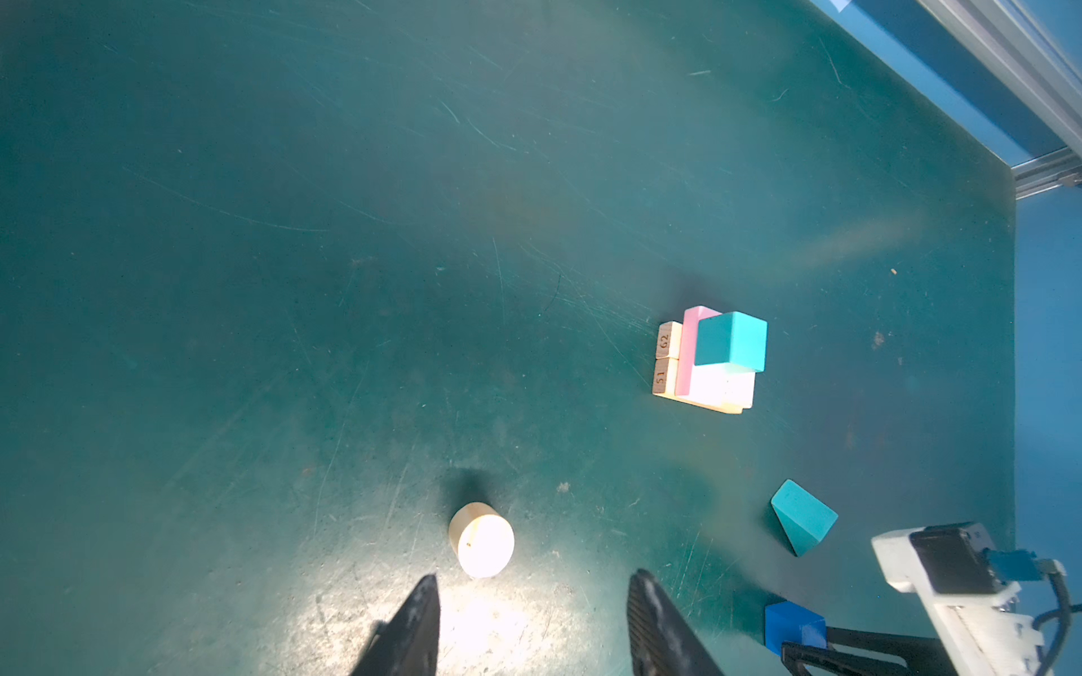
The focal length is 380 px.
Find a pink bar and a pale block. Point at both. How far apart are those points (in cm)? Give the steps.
Pink bar: at (689, 351), depth ≈ 26.0 cm
Pale block: at (723, 389), depth ≈ 26.4 cm
Gap across the image ≈ 3.5 cm
Depth gap = 26.4 - 26.0 = 0.4 cm
Total distance = sqrt(gap across the image^2 + depth gap^2) = sqrt(3.5^2 + 0.4^2) = 3.5 cm
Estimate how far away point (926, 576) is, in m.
0.206
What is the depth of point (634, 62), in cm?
28.5
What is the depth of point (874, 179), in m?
0.393
